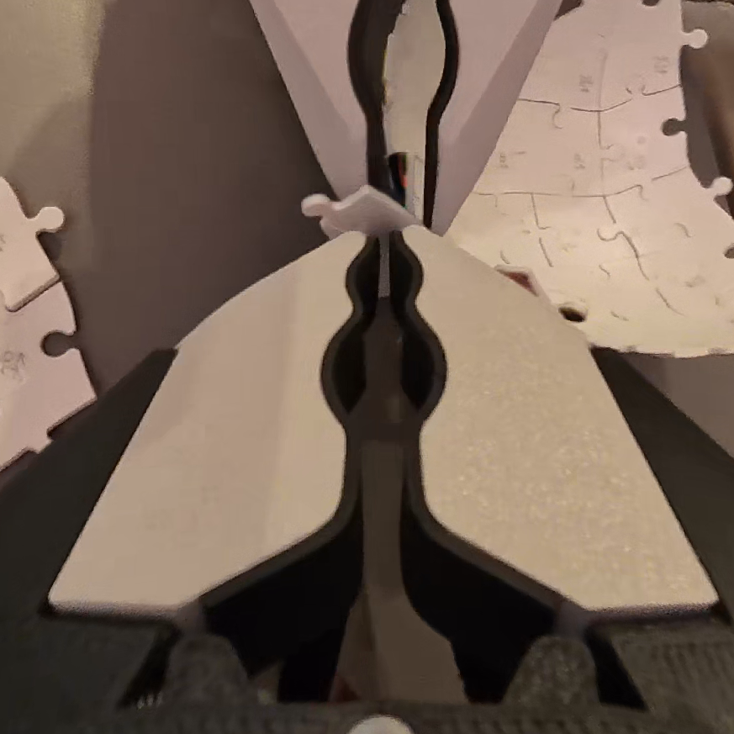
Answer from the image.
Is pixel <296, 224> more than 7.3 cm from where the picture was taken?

yes

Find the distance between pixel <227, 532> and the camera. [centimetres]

7.3 cm

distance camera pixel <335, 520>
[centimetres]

7.3 cm

